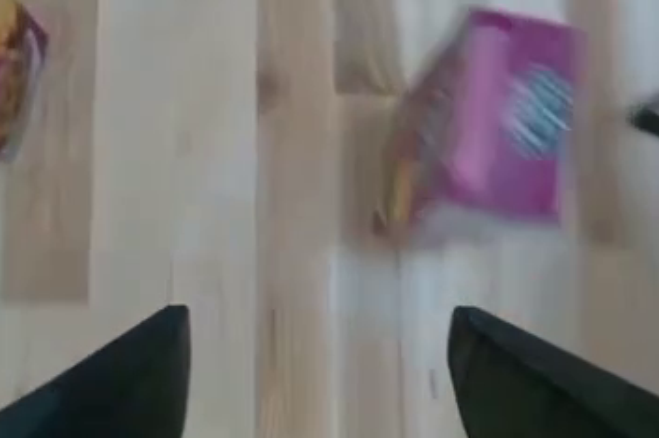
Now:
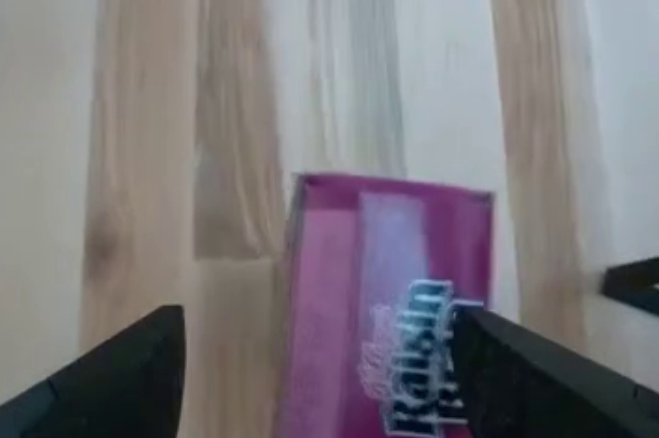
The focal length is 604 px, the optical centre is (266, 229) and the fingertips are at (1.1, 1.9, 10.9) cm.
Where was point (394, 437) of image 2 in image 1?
[522, 159]
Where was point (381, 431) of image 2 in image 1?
[516, 156]
